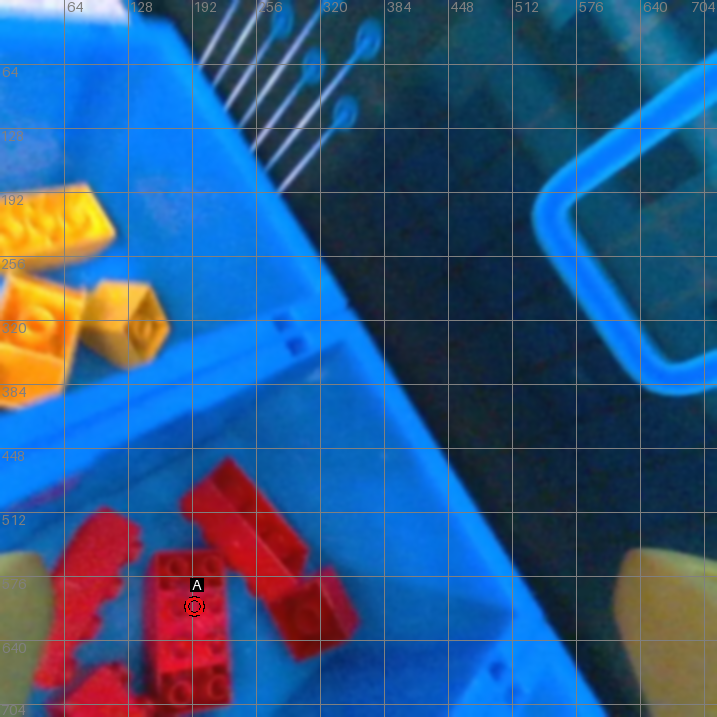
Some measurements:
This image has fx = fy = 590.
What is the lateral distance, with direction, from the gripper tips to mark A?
left by 5.6 cm
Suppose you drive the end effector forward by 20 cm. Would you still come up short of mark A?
nope
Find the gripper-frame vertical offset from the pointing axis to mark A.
down by 12.9 cm
